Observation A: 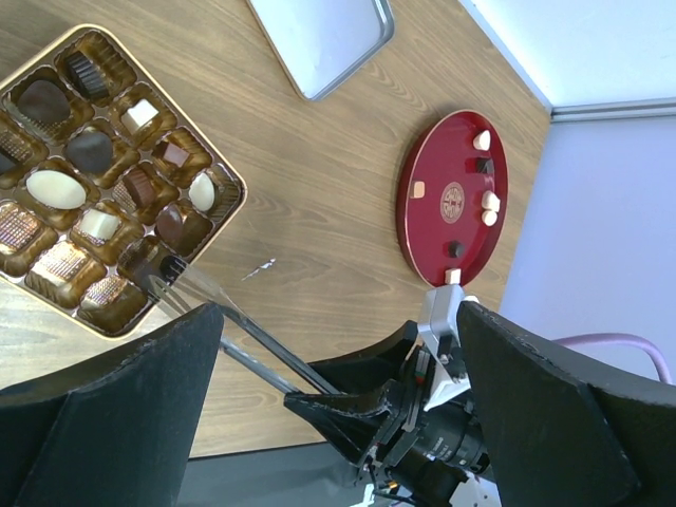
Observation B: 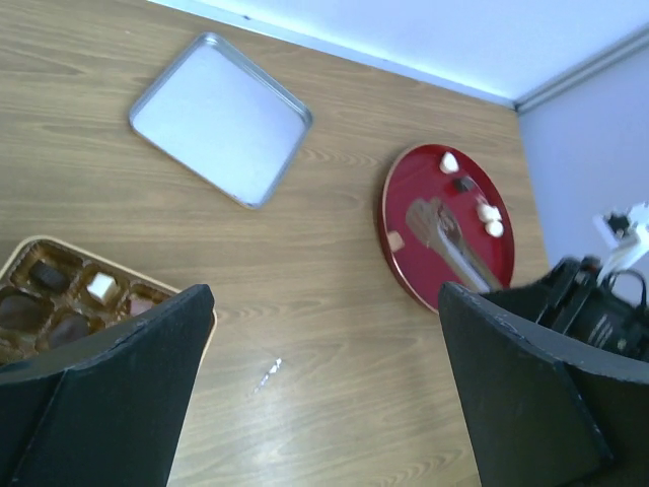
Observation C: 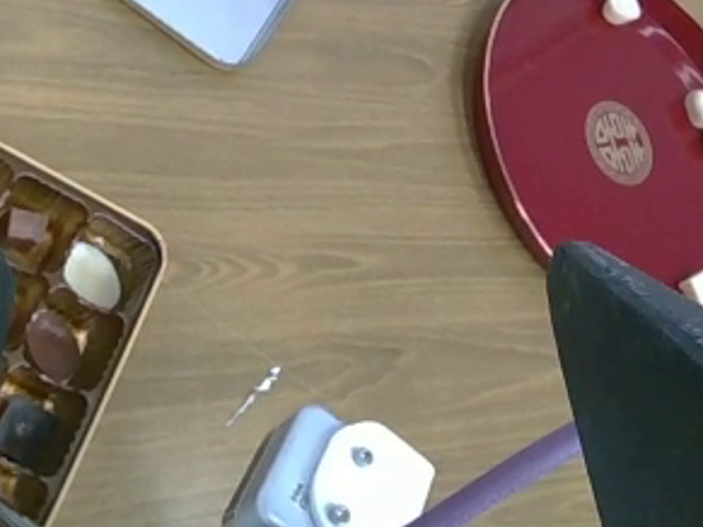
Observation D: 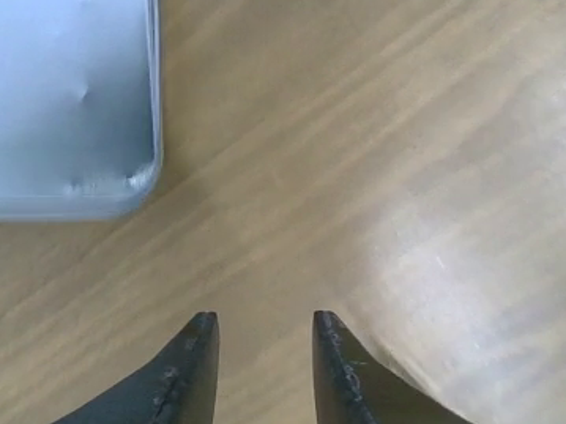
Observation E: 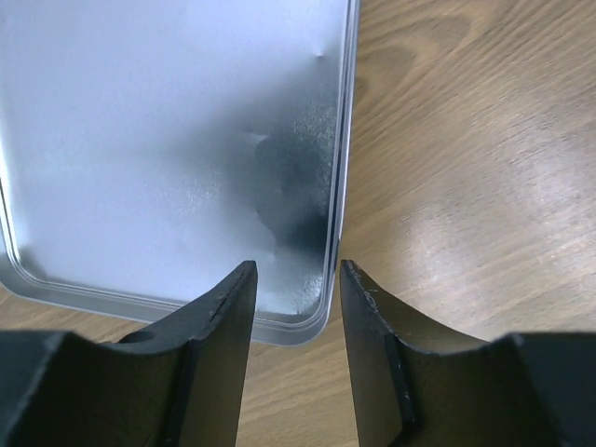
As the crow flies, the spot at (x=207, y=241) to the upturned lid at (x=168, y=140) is 5.0 centimeters.
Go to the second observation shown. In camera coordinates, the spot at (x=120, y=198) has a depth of 42.9 centimeters.
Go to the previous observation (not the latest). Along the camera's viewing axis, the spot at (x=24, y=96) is 21.4 centimeters out.
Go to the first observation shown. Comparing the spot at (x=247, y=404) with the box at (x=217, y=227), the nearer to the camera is the box at (x=217, y=227).
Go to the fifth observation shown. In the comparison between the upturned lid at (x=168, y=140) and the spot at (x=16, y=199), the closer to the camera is the upturned lid at (x=168, y=140).
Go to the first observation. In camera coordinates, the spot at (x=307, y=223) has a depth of 51.9 centimeters.
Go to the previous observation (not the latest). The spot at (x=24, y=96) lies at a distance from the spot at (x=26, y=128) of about 1.1 centimeters.
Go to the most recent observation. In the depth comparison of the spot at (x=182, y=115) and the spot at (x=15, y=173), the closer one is the spot at (x=182, y=115).
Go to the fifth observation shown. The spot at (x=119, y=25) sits 15.5 centimeters from the camera.
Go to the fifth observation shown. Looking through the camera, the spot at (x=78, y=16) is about 15.8 centimeters away.
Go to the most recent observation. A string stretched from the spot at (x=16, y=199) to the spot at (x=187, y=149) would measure 10.6 centimeters.
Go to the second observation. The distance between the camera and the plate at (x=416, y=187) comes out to 65.7 centimeters.
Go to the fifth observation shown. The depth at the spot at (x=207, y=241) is 17.6 centimeters.
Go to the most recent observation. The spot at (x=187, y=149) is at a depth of 16.5 centimeters.
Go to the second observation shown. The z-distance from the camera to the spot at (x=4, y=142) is 38.7 centimeters.
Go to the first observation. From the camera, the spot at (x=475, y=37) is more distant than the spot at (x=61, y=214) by 35.7 centimeters.
